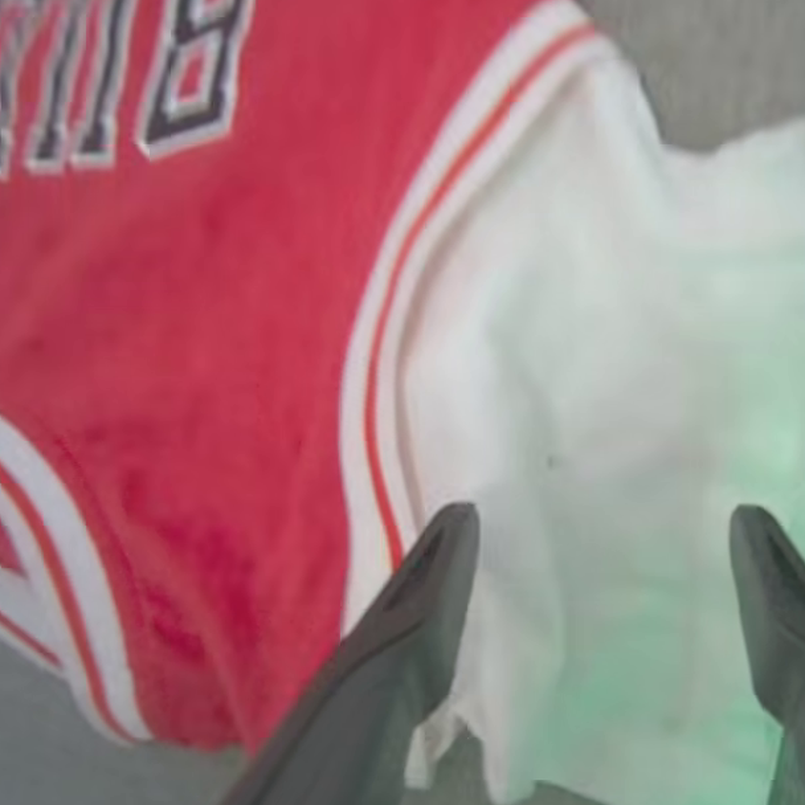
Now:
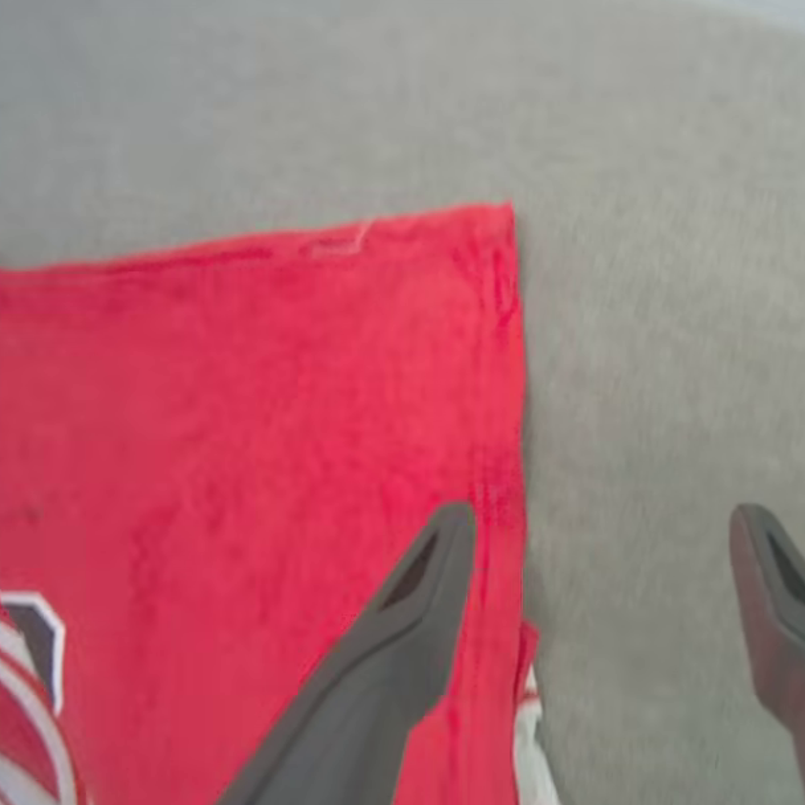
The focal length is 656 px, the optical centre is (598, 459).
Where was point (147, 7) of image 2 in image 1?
out of view
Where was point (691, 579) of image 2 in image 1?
out of view
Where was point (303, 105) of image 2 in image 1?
out of view
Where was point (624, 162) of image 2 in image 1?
out of view
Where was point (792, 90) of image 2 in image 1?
out of view
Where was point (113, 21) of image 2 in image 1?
out of view
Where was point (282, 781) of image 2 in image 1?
on the gripper
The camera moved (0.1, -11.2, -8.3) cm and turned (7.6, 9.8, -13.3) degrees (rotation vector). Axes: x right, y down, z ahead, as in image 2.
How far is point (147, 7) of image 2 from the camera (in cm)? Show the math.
In image 1: out of view, so can't triangulate
Depth by eye ≈ 31.7 cm
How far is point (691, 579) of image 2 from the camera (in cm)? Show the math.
In image 1: out of view, so can't triangulate
Depth by eye ≈ 22.9 cm
